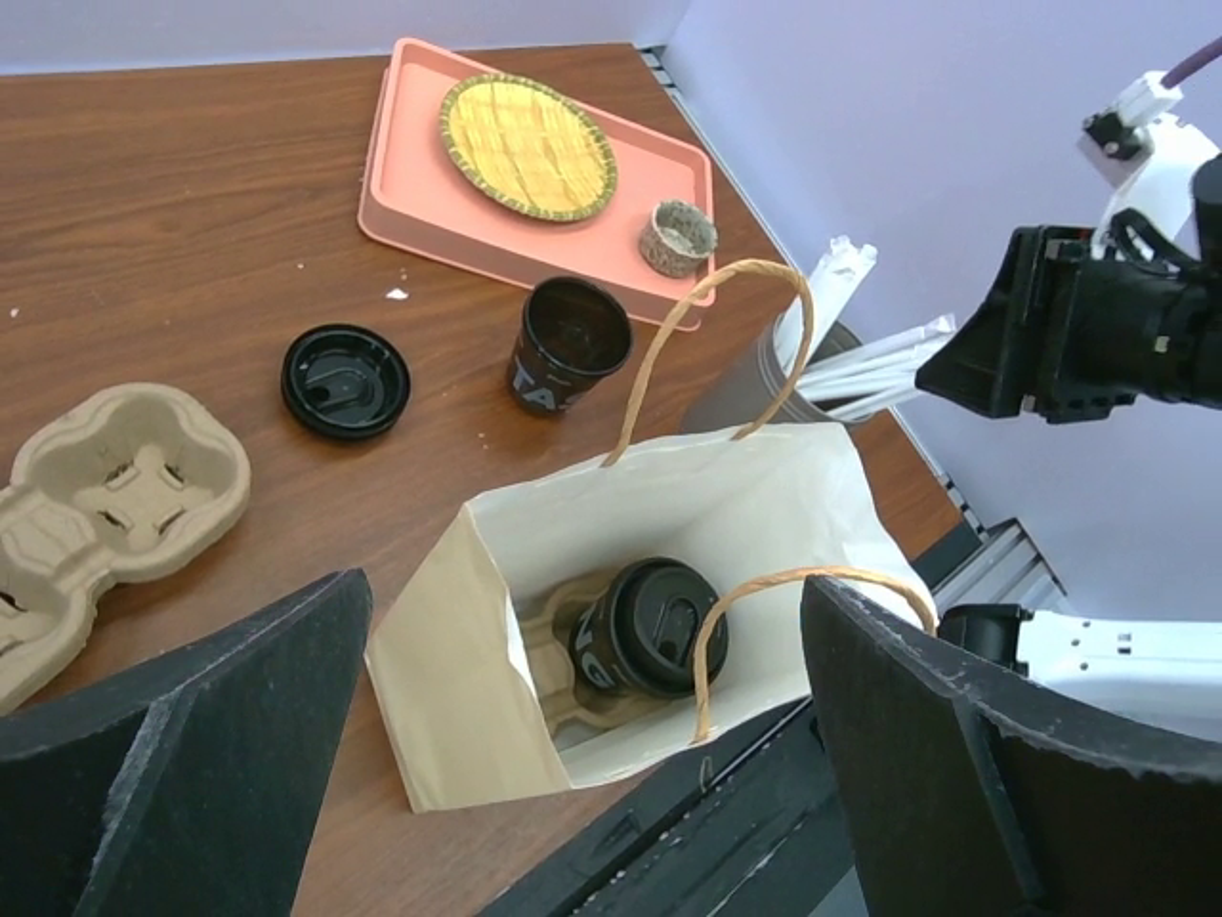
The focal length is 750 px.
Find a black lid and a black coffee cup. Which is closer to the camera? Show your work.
Black lid: at (346, 383), depth ~ 55.3 cm
Black coffee cup: at (634, 639), depth ~ 44.3 cm
Depths: 44.3 < 55.3
Answer: black coffee cup
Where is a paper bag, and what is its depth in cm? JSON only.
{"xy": [757, 501], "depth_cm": 43.9}
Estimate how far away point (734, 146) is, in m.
0.96
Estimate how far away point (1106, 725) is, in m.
0.07
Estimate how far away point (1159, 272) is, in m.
0.36
